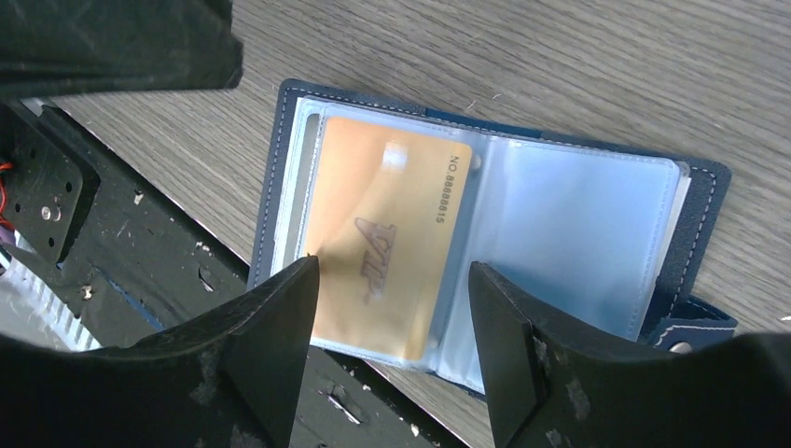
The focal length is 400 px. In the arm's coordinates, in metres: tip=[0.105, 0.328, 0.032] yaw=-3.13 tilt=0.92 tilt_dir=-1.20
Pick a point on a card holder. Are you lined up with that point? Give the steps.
Card holder: at (679, 317)
Where the gripper would land if it went straight down: (389, 271)
Error right in the picture ≈ 0.094 m
Error up in the picture ≈ -0.010 m
Picture right, in the arm's axes = (cos(yaw), sin(yaw)) = (cos(-3.13), sin(-3.13)) = (-1.000, -0.012)
Picture up, in the arm's axes = (-sin(yaw), cos(yaw)) = (0.012, -1.000)
Move = error right * picture right + error up * picture up = 0.094 * (-1.000, -0.012) + (-0.010) * (0.012, -1.000) = (-0.094, 0.009) m
Target = tip + move = (0.105, 0.328) + (-0.094, 0.009) = (0.011, 0.337) m
Length of the move = sqrt((-0.094)^2 + 0.009^2) = 0.094 m
Lined up (within 0.02 m)? 0.094 >= 0.02, so no
